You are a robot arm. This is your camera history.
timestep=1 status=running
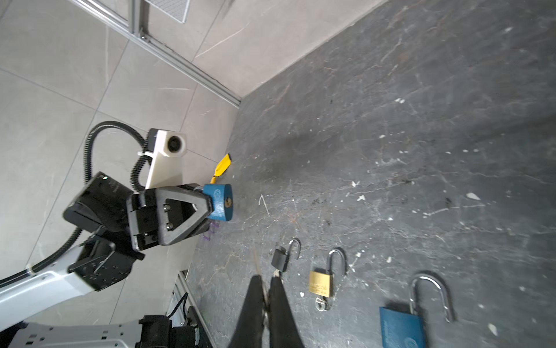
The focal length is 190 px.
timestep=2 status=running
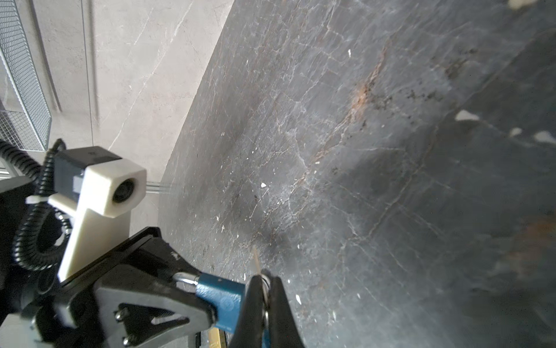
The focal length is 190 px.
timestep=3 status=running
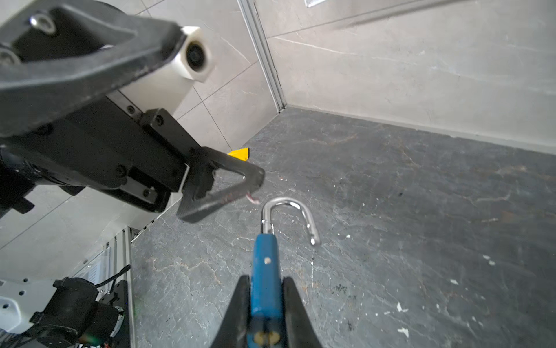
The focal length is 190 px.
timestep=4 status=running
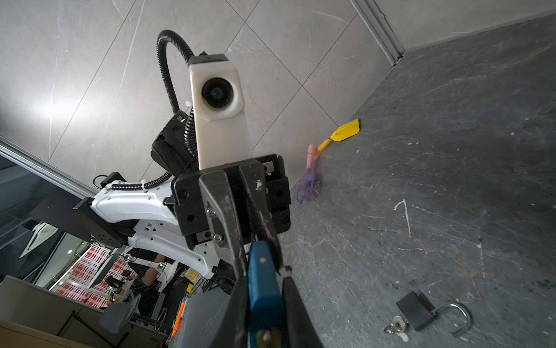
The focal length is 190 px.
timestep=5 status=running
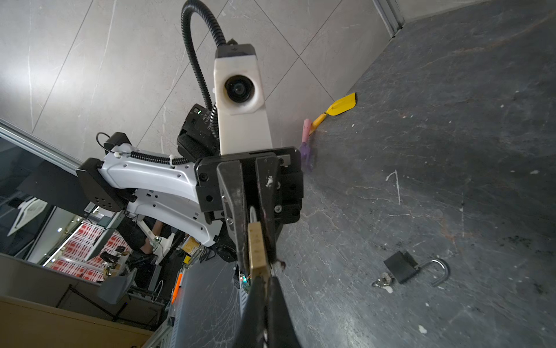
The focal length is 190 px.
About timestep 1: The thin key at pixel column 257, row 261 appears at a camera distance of 16 inches.
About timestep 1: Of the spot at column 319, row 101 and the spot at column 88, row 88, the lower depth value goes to the spot at column 319, row 101.
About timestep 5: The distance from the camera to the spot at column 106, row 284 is 90 inches.
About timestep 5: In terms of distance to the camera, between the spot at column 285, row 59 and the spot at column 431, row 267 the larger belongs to the spot at column 285, row 59.
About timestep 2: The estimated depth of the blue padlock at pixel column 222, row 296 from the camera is 5 inches.
